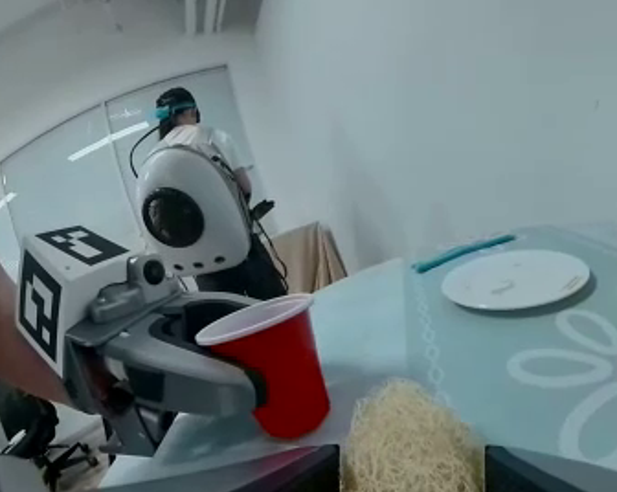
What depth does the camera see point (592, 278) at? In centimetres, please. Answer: 17.4
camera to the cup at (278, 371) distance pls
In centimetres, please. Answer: 14.6
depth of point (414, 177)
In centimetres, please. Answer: 103.1
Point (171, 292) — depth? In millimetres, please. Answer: 220
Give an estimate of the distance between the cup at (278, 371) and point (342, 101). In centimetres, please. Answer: 142.6
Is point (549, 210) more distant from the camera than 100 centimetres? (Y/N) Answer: N.
